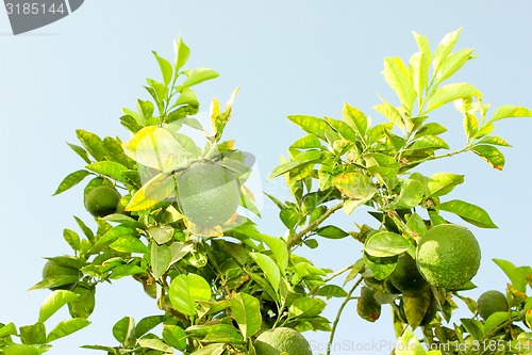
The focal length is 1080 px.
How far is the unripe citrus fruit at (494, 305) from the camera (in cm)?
127.6
